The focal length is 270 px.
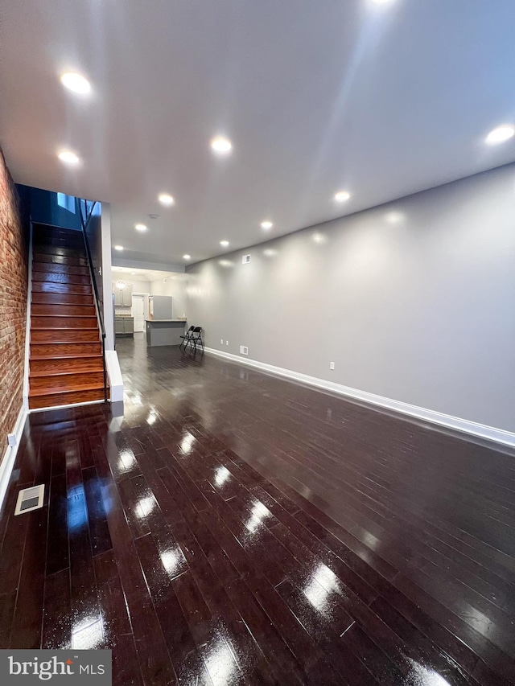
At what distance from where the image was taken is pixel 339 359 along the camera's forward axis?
4.39 metres

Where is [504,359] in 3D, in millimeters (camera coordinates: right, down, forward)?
(2549, 175, 2742)

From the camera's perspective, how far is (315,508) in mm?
1813

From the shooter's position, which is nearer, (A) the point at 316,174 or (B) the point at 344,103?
(B) the point at 344,103

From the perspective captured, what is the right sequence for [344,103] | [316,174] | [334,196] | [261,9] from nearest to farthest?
[261,9] → [344,103] → [316,174] → [334,196]

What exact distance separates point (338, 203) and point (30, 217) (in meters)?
6.03

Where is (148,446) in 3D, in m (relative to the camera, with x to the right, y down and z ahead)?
(-1.05, 1.00, 2.54)

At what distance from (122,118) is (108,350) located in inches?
113

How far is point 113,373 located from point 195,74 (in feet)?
11.0

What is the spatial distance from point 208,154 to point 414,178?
7.31 feet

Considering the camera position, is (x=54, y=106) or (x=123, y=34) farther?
(x=54, y=106)

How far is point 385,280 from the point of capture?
3695 millimetres

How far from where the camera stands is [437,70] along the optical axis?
1.63 metres

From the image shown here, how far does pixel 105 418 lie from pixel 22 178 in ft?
9.87

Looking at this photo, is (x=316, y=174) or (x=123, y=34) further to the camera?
(x=316, y=174)

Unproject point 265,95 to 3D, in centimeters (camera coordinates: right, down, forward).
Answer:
(5, -171, 183)

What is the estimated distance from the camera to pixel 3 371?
2.33 m

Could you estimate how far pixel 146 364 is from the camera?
613 cm

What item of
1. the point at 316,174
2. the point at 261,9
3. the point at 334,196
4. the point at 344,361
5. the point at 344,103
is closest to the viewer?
the point at 261,9

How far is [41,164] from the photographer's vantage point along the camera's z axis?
9.24ft

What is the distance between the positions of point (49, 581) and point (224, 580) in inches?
33.3

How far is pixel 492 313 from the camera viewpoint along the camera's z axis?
110 inches

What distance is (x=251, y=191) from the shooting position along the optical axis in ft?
11.0
